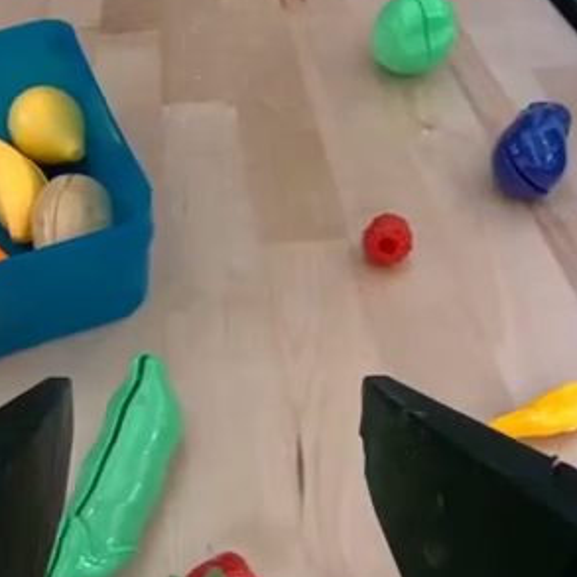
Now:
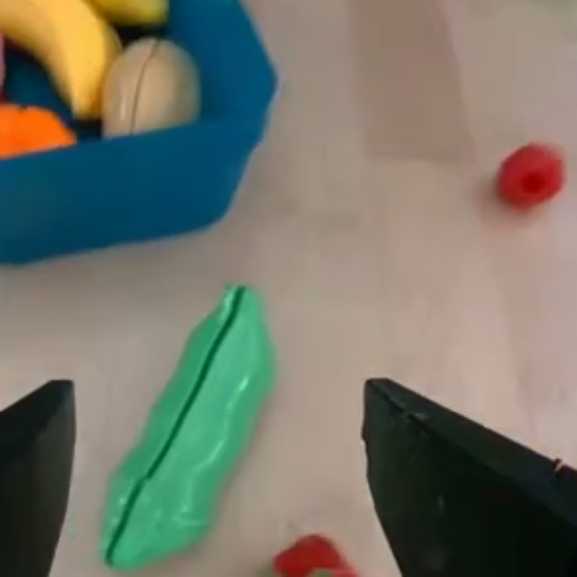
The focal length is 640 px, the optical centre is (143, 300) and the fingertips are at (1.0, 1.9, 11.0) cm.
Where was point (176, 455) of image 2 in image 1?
[99, 496]
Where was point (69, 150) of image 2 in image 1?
[3, 262]
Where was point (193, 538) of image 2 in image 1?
[122, 563]
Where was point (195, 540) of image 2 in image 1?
[124, 564]
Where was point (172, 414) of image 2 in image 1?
[94, 464]
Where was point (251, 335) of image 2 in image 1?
[157, 394]
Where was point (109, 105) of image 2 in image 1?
[36, 227]
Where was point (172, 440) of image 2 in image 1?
[95, 484]
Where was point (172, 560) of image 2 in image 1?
out of view
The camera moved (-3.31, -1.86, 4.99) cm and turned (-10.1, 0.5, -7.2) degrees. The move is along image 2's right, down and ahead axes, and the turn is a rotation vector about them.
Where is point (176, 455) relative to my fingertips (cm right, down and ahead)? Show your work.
Match in image 1: (99, 496)
Lens distortion: small
With the camera's turn undone = (99, 496) rotated by (10.1, -0.5, 7.2) degrees = (79, 371)
Disparity in x = 79 - 176 = -97 px
Pixels from centre = 79 - 143 = -64 px
Depth = (focal length * move right - pixels from centre * move ahead) / disparity = (640 * (-3.31) - (-64) * 4.99) / (-97) = (-2118.4 - (-319.36)) / (-97) = -1799.04 / (-97) = 18.5 cm
Right of the camera = (x - centre x) * depth / focal length = (176 - 143) * 18.5 / 640 = 1.0 cm
Down from the camera = (y - centre y) * depth / focal length = (455 - 300) * 18.5 / 640 = 4.5 cm
Offset = (right, down, depth) - fingertips = (1.0, 4.5, 18.5) - (1.0, 1.9, 11.0) = (0.0, 2.6, 7.5) cm
Between the fingers? no
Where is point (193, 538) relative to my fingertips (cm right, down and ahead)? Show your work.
Match in image 1: (122, 563)
Lens distortion: small
With the camera's turn undone = (122, 563) rotated by (10.1, -0.5, 7.2) degrees = (93, 435)
Disparity in y = 435 - 538 = -103 px
Pixels from centre = 435 - 300 = 135 px
Depth = (focal length * move down - pixels from centre * move ahead) / disparity = (640 * (-1.86) - 135 * 4.99) / (-103) = (-1190.4 - 673.65) / (-103) = -1864.05 / (-103) = 18.1 cm
Right of the camera = (x - centre x) * depth / focal length = (193 - 143) * 18.1 / 640 = 1.4 cm
Down from the camera = (y - centre y) * depth / focal length = (538 - 300) * 18.1 / 640 = 6.7 cm
Offset = (right, down, depth) - fingertips = (1.4, 6.7, 18.1) - (1.0, 1.9, 11.0) = (0.4, 4.8, 7.1) cm
Between the fingers? no
